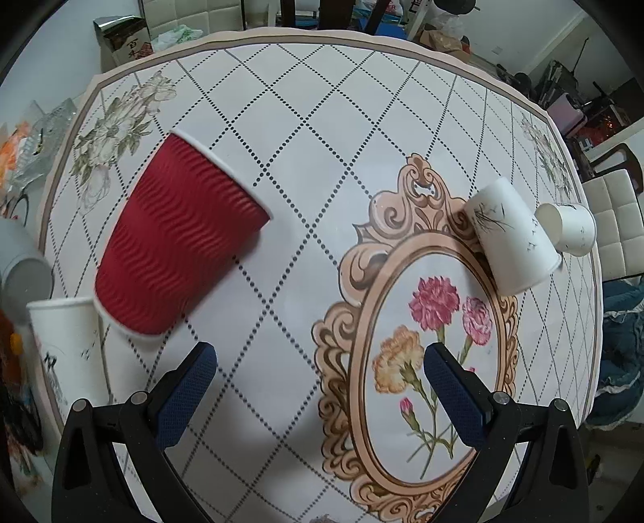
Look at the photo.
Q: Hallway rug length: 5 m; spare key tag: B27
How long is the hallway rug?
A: 5 m
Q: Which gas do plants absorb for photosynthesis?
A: Carbon dioxide
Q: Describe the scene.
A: A round table with a decorative floral covering holds several cups, including a red one lying on its side and some white ones. Two dark gripper fingers with blue pads reach in from the bottom. Pale padded chairs and assorted clutter surround the table.
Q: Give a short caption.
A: Gripper over cups on a round table
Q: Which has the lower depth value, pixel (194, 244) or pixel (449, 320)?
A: Pixel (194, 244)
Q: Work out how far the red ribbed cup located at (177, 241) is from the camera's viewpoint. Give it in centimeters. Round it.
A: 10 centimeters
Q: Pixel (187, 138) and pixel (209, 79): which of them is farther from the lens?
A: Pixel (209, 79)
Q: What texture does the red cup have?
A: It has wavy ridges across its surface.
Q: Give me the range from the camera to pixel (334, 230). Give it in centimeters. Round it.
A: 18 centimeters
